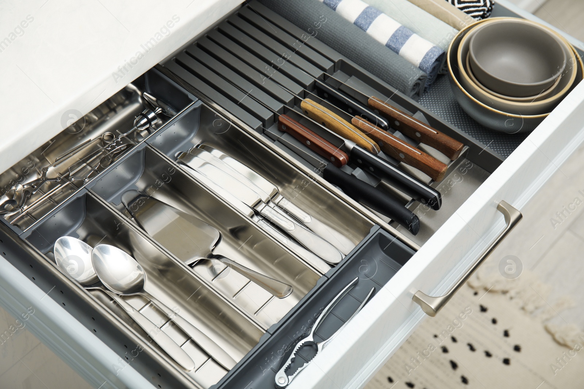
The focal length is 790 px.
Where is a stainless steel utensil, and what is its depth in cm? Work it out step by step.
Pixel: (189, 237)
Endpoints: (121, 197), (287, 295)
Apparent span = √((287 − 121)² + (295 − 197)²) = 193 px
Real span ≈ 20.0 cm
Distance from the camera = focal length × real span ÷ apparent span = 790 × 20.0 ÷ 193 = 81.9 cm
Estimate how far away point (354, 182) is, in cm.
79.7
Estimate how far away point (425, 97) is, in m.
0.900
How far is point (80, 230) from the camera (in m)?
0.817
